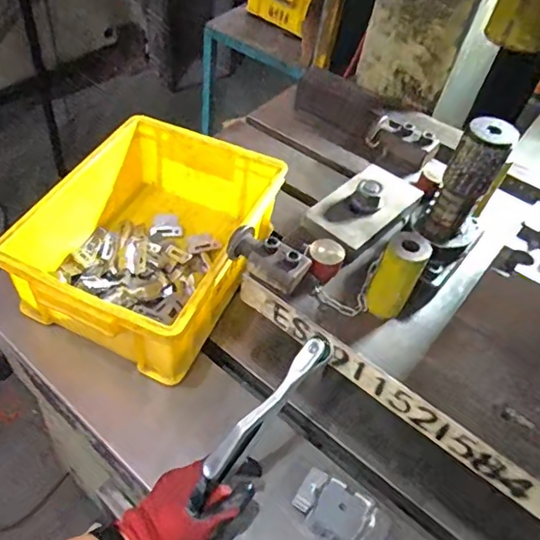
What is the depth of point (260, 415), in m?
0.48
